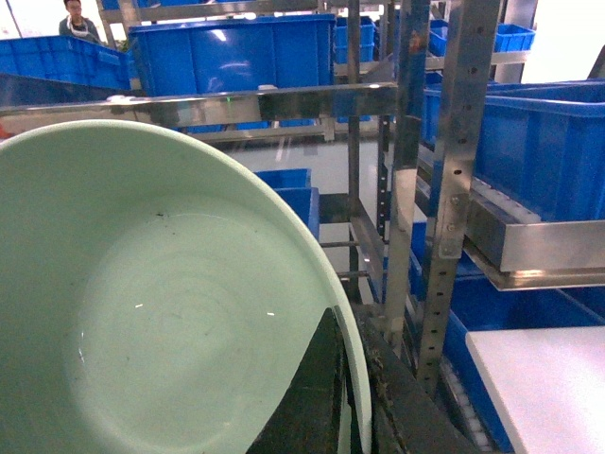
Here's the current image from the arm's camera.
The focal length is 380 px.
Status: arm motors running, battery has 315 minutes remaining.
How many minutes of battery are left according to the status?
315 minutes
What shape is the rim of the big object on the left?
Its rim is smoothly curved and rounded.
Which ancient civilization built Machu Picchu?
The Inca
Let me know the depth of the spot at (539, 388). Give it in cm.
54.4 cm
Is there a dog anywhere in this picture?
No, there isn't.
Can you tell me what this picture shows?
A large pale green bowl is close to the camera, in front of metal racks holding blue bins.
